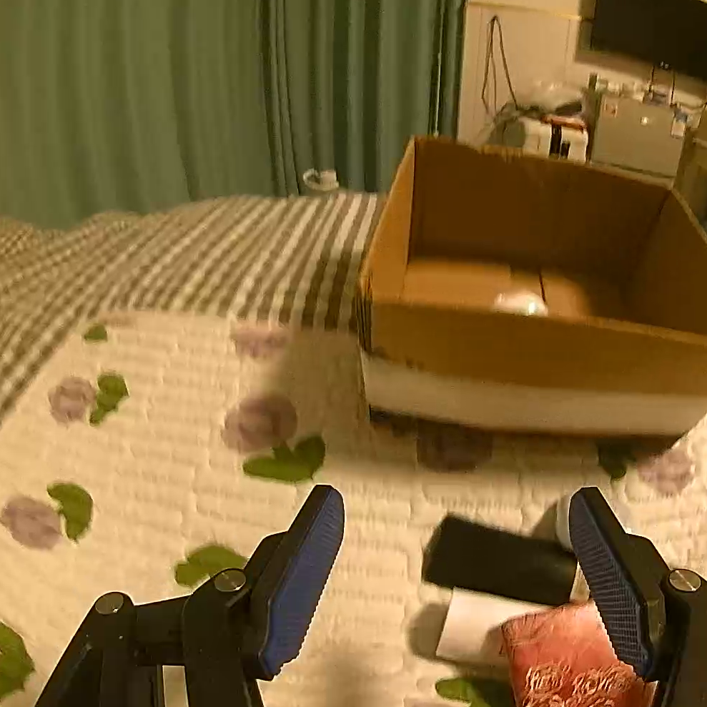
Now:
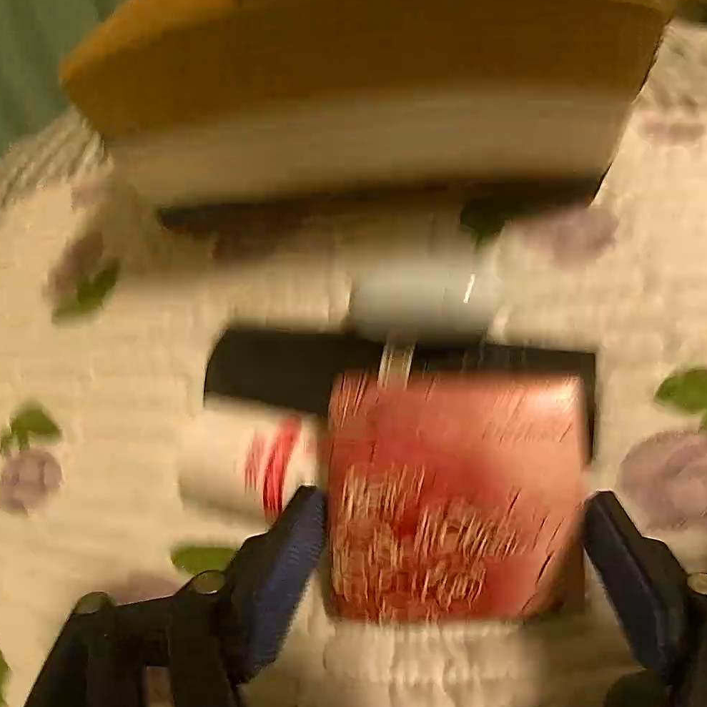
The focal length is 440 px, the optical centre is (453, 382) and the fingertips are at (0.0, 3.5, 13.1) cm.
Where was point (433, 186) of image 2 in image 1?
[584, 436]
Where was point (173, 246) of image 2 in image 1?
[375, 436]
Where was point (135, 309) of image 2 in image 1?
[354, 491]
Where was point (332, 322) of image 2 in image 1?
[527, 529]
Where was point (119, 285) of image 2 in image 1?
[328, 462]
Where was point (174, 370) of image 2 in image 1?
[394, 545]
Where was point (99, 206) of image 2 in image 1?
[278, 367]
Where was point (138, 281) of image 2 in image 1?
[350, 463]
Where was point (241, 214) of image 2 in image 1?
[444, 428]
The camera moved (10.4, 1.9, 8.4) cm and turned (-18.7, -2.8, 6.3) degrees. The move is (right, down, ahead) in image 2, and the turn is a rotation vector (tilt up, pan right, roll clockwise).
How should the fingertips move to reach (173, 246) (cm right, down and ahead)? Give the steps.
In image 1: (375, 436)
Lens distortion: too large to triangulate
Depth ≈ 17.8 cm
Right of the camera ≈ -13.9 cm
Down from the camera ≈ -6.7 cm
From the fingertips = (right, down, depth) − fingertips = (-13.9, -6.7, 17.8) − (0.0, 3.5, 13.1) = (-13.9, -10.2, 4.7) cm
Between the fingers? no
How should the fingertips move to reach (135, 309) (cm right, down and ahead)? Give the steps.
In image 1: (354, 491)
Lens distortion: too large to triangulate
Depth ≈ 16.3 cm
Right of the camera ≈ -14.8 cm
Down from the camera ≈ -3.4 cm
From the fingertips = (right, down, depth) − fingertips = (-14.8, -3.4, 16.3) − (0.0, 3.5, 13.1) = (-14.8, -6.9, 3.2) cm
Between the fingers? no
